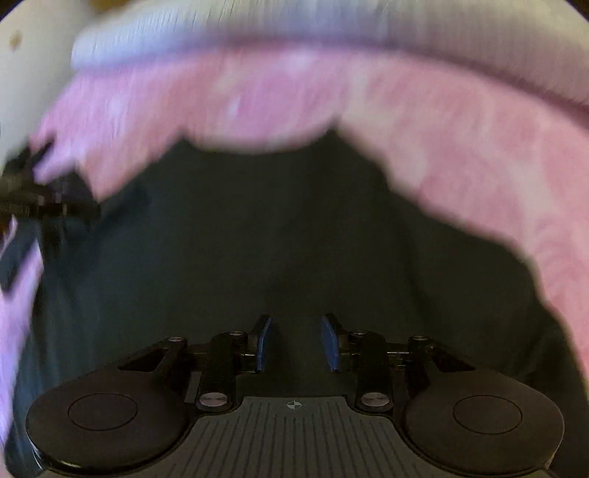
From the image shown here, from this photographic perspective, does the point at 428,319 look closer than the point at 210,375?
No

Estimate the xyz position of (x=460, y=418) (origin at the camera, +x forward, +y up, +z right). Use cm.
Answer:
(4.3, -3.6, 3.8)

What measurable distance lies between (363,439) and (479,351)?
0.149 metres

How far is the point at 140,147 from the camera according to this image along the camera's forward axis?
0.242 m

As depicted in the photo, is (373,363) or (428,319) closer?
(373,363)

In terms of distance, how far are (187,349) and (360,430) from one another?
58mm

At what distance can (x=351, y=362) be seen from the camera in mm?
84

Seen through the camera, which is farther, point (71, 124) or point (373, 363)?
point (71, 124)

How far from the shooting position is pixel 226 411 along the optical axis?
0.054 metres

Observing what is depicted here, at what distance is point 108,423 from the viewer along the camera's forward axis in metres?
0.041

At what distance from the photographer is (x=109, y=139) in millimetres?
268

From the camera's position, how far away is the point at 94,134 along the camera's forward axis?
286 millimetres

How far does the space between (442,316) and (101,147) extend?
39.0 centimetres

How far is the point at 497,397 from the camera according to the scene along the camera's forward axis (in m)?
0.046

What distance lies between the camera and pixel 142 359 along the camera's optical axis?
0.227ft

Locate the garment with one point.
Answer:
[276,220]

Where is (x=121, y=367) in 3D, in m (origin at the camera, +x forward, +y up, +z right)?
(0.062, -0.032, -0.047)

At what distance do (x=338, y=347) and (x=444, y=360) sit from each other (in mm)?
36
